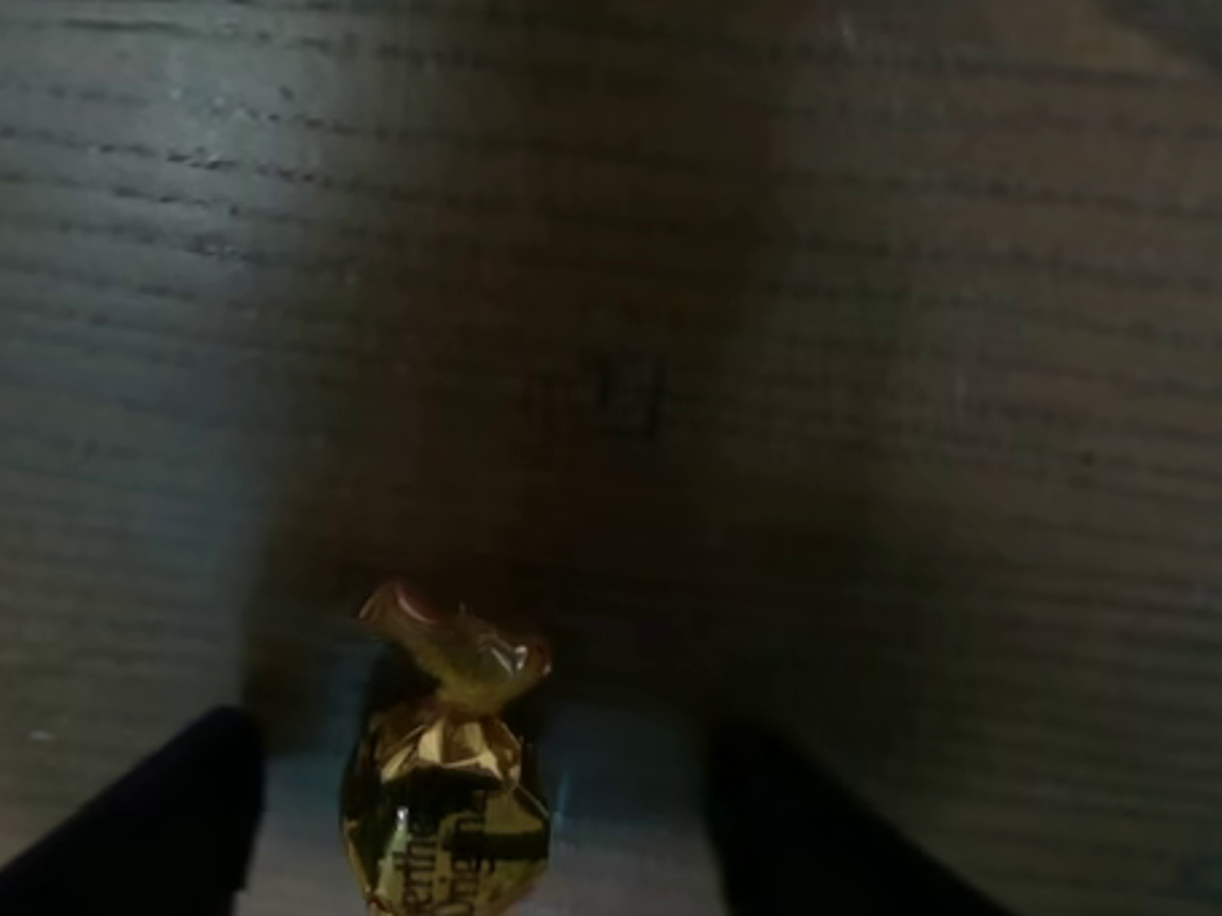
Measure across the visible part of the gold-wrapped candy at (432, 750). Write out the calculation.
Actual size ≈ 1.8 cm
Opposite edges: (353, 750), (530, 750)
Size in the image = 530 − 353 = 177 px
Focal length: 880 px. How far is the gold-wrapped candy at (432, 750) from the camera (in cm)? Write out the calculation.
Depth = focal length × actual size / size in the image = 880 × 1.8 / 177 = 8.9 cm
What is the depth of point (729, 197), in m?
0.081
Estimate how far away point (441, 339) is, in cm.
8.6
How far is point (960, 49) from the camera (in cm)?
7.7
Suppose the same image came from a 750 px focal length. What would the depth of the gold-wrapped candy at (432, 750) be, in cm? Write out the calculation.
Depth = focal length × actual size / size in the image = 750 × 1.8 / 177 = 7.6 cm
